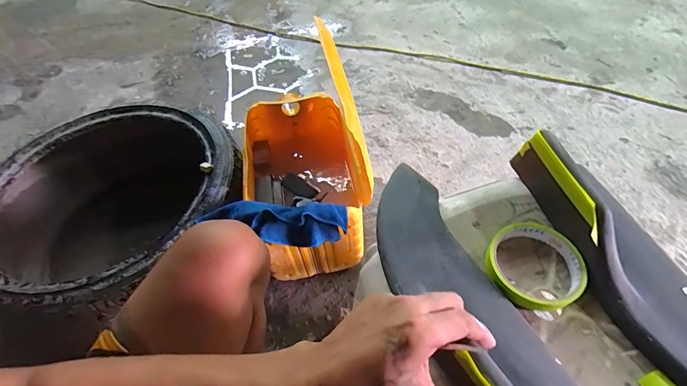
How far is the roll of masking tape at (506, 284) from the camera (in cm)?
35.3
